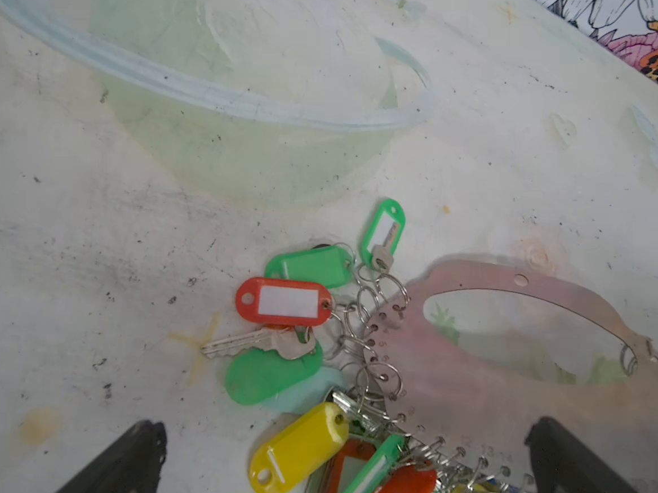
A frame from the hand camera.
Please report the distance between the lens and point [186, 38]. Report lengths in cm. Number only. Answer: 23.0
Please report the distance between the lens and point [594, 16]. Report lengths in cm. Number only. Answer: 46.4
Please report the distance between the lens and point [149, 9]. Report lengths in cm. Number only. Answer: 22.7
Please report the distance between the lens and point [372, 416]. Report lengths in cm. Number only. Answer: 18.6
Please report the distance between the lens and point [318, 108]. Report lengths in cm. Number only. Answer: 25.1
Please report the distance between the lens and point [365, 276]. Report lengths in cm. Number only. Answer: 22.6
